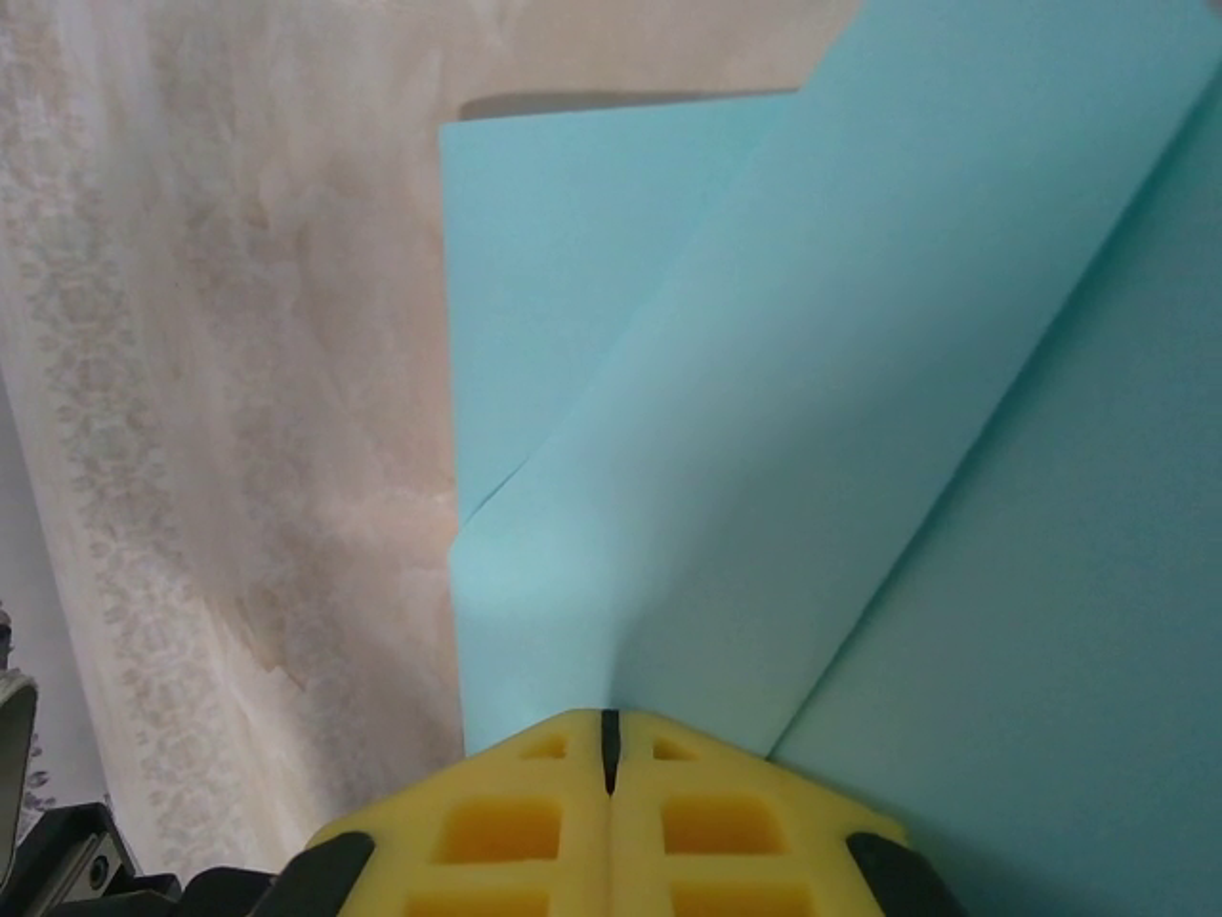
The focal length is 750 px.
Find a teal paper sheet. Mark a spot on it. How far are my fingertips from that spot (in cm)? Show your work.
Where the fingertips would meet: pixel (616, 750), depth ≈ 9.3 cm
Teal paper sheet: pixel (718, 478), depth ≈ 7.5 cm
Ahead = object depth - fingertip depth = 7.5 - 9.3 = -1.8 cm
Right of the fingertips ≈ 1.0 cm
Down from the fingertips ≈ -3.4 cm
Total distance = sqrt(ahead^2 + right^2 + down^2) = sqrt((-1.8)^2 + 1.0^2 + (-3.4)^2) = 4.0 cm
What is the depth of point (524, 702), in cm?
11.0
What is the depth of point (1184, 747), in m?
0.05
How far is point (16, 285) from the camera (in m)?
0.41
